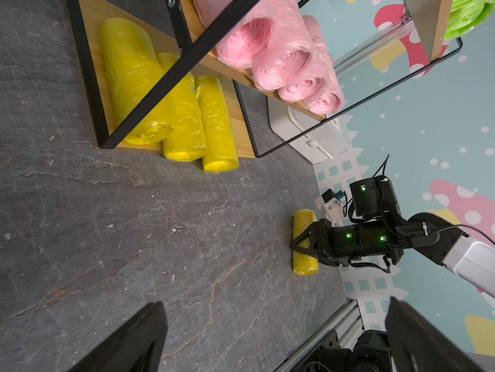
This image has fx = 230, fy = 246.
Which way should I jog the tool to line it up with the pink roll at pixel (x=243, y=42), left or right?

I'd say left.

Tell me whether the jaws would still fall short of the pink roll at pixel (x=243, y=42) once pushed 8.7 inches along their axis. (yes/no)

No.

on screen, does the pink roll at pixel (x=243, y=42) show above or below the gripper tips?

The pink roll at pixel (x=243, y=42) appears above the gripper tips in the photo.

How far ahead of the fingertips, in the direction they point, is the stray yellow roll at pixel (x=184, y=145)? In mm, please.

The stray yellow roll at pixel (x=184, y=145): 215 millimetres.

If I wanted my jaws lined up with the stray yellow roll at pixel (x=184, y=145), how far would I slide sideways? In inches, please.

Best guess: 4.3 inches to the left.

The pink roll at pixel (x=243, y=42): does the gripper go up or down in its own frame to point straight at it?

Go up.

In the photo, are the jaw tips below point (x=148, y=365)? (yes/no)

No.

